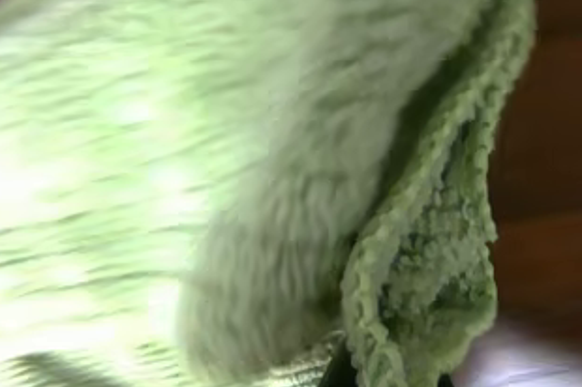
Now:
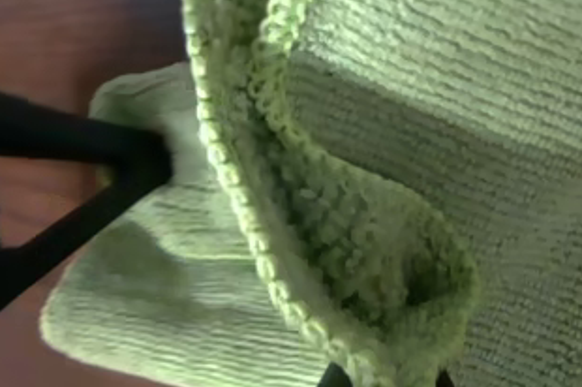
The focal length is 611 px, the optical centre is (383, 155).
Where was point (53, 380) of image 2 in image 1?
out of view
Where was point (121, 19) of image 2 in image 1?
out of view
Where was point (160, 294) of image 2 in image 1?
out of view
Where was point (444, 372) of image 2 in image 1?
on the gripper
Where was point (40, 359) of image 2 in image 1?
out of view
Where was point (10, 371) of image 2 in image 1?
out of view
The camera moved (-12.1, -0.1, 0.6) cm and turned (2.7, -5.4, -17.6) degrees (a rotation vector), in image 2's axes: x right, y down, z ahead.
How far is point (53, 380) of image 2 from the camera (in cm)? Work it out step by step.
Same point in image 1: out of view, so can't triangulate
Depth by eye ≈ 23.3 cm
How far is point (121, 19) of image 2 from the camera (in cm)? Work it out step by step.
Same point in image 1: out of view, so can't triangulate
Depth by eye ≈ 23.1 cm
